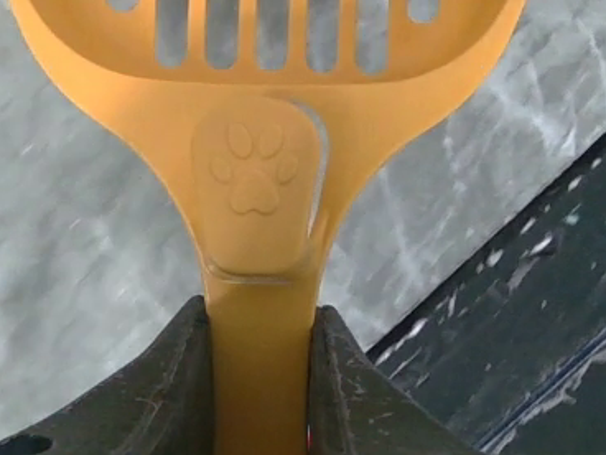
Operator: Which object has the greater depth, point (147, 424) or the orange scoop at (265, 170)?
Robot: the orange scoop at (265, 170)
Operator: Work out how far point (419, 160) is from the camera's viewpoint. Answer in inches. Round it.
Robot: around 9 inches
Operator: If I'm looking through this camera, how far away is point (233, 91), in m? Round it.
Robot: around 0.12 meters
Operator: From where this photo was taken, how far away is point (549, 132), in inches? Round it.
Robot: around 10 inches
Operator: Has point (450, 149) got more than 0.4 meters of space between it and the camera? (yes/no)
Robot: no
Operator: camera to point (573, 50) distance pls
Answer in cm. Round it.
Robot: around 24 centimeters
